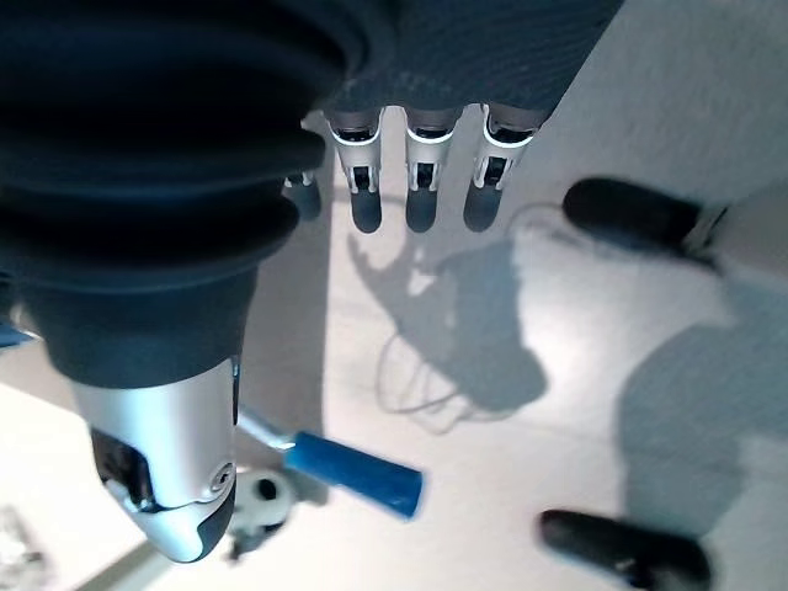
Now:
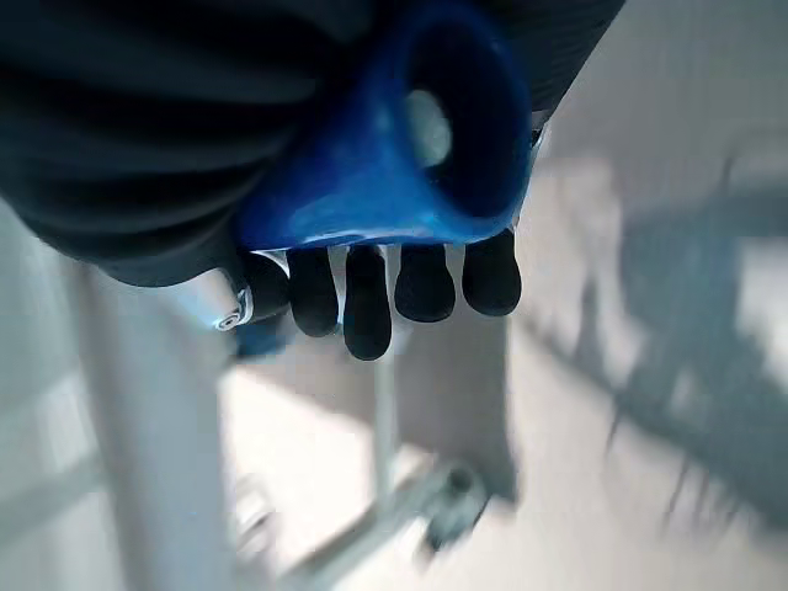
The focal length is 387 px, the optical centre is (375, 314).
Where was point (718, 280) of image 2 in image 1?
[489, 296]
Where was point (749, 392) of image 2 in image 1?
[505, 382]
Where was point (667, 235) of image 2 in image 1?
[457, 258]
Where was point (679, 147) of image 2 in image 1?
[468, 187]
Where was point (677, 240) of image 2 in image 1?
[464, 263]
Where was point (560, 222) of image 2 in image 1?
[380, 236]
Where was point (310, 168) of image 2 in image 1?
moved
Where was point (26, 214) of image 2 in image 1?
on the gripper
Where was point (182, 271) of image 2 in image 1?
on the gripper
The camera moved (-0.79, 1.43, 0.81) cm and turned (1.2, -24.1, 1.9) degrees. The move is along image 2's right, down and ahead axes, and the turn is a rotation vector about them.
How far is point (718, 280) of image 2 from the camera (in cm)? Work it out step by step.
Match in image 1: (489, 296)
Lens distortion: small
Corrected for the turn = (489, 296) rotated by (-1.2, 24.1, -1.9) degrees = (705, 293)
Shift in x = 705 - 718 = -13 px
Pixels from centre = 705 - 375 = 330 px
Depth = (focal length * move right - pixels from centre * move ahead) / shift = (387 * (-0.79) - 330 * 0.81) / (-13) = (-305.73 - 267.3) / (-13) = -573.03 / (-13) = 44.1 cm
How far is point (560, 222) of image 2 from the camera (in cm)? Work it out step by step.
Match in image 1: (380, 236)
Lens distortion: small
Corrected for the turn = (380, 236) rotated by (-1.2, 24.1, -1.9) degrees = (551, 234)
Shift in y = 234 - 222 = 12 px
Pixels from centre = 234 - 314 = -80 px
Depth = (focal length * move down - pixels from centre * move ahead) / shift = (387 * 1.43 - (-80) * 0.81) / 12 = (553.41 - (-64.8)) / 12 = 618.21 / 12 = 51.5 cm
